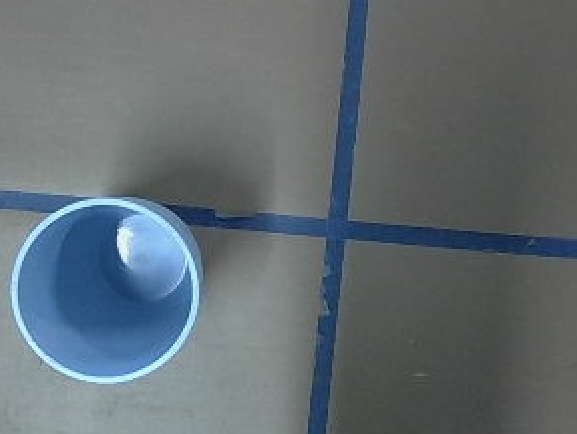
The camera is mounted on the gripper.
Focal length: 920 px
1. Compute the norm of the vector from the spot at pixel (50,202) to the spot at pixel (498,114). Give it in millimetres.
Roughly 237 millimeters
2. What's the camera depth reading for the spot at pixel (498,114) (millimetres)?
Roughly 479 millimeters
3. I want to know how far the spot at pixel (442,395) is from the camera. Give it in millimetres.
Roughly 492 millimeters
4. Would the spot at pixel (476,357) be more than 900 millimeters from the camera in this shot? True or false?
False
